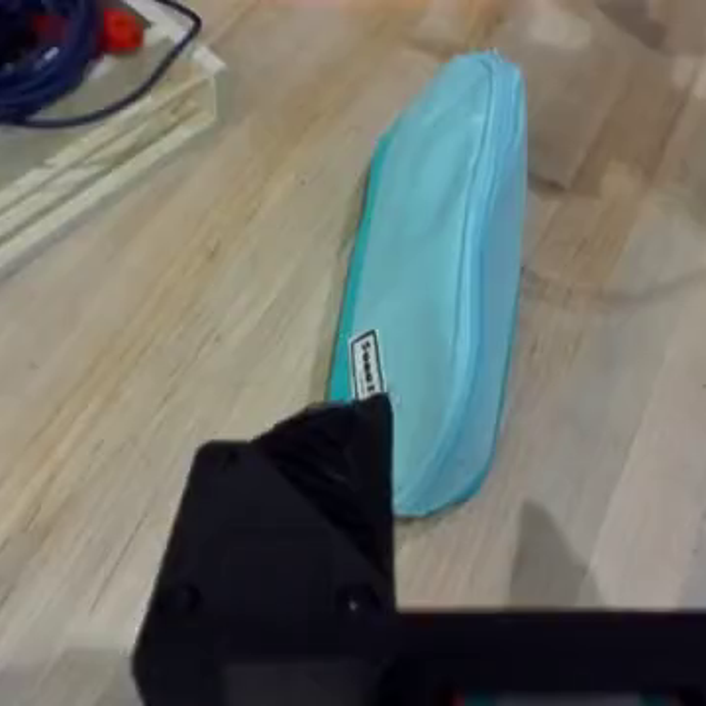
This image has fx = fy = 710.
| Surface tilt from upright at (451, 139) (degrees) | 48 |
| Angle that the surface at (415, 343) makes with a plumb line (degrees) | 24 |
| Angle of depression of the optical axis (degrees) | 63 |
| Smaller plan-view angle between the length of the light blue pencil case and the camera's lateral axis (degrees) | 82 |
